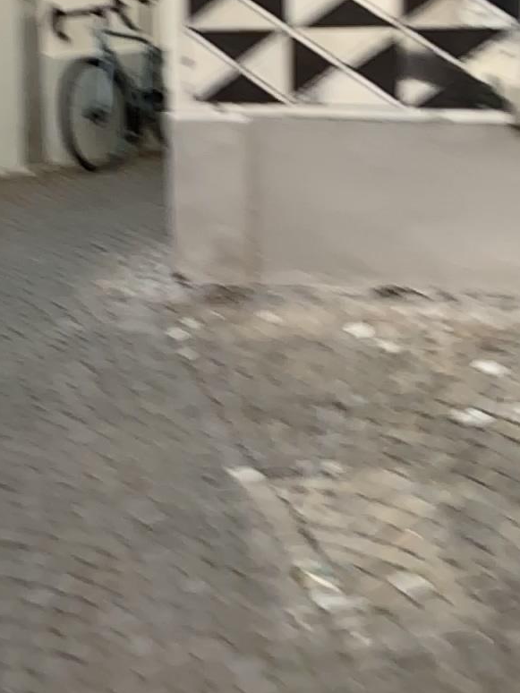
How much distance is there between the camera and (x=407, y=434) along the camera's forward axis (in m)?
4.03

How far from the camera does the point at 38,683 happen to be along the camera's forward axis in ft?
9.31

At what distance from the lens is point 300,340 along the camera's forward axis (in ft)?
15.8

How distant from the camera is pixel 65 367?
4577 mm

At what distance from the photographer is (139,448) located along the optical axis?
13.0 feet

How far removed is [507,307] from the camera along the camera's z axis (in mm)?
4829

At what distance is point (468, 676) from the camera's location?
9.59ft
